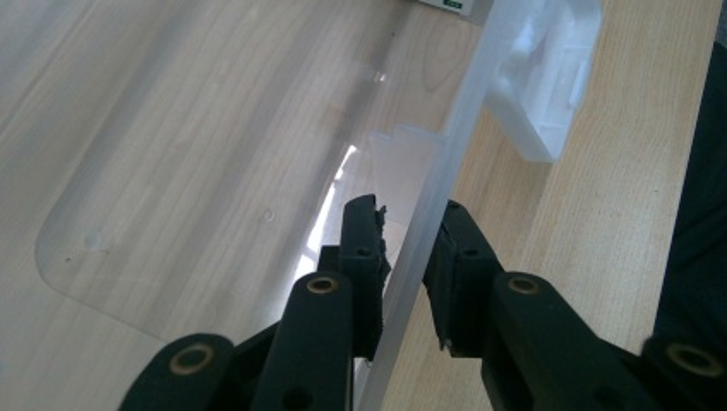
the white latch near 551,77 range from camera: 13.2 cm.
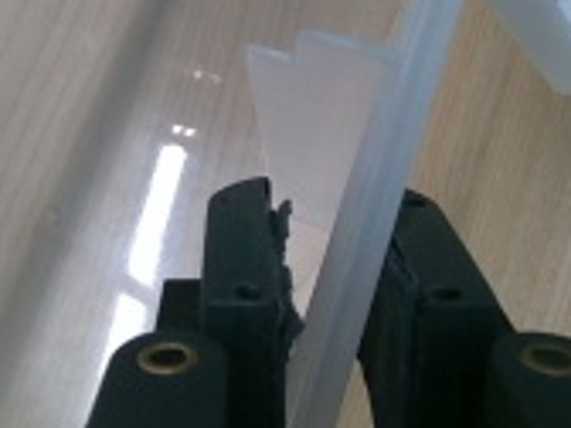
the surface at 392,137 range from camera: 8.6 cm.
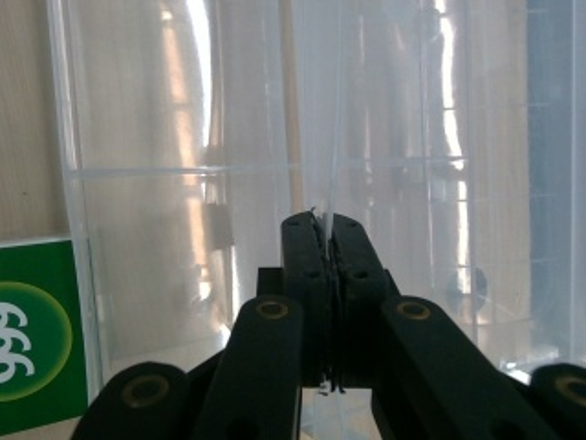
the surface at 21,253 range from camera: 17.1 cm.
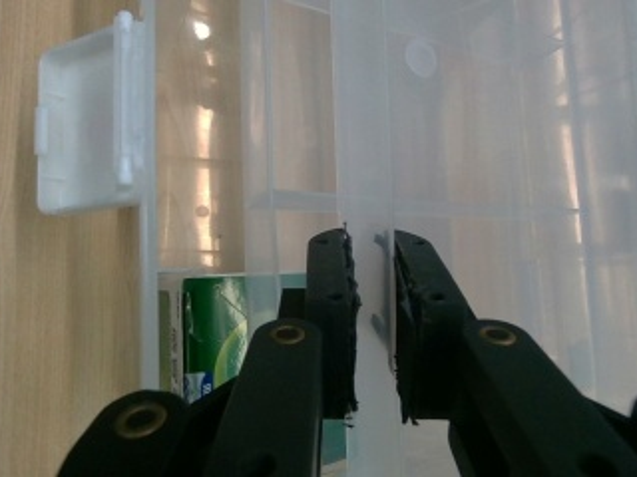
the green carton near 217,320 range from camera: 17.2 cm.
